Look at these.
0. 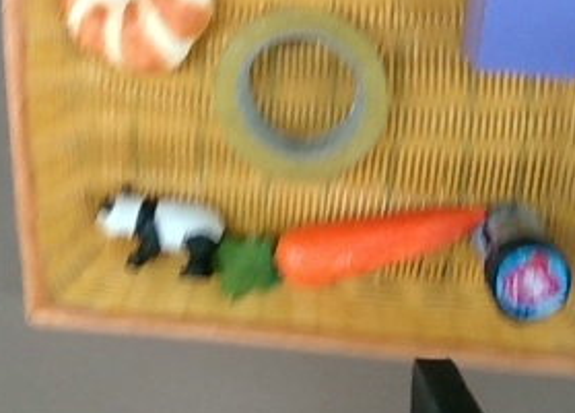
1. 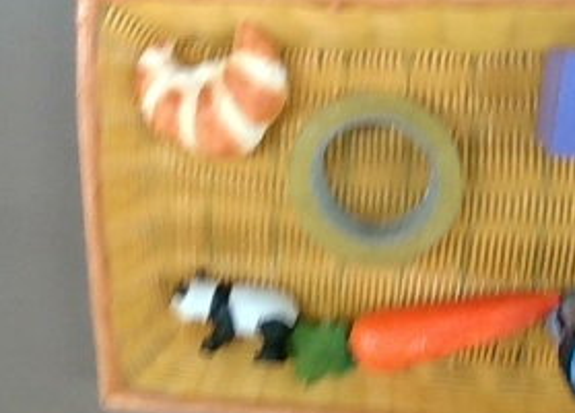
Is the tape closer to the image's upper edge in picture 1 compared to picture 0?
No

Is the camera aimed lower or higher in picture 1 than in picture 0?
Higher

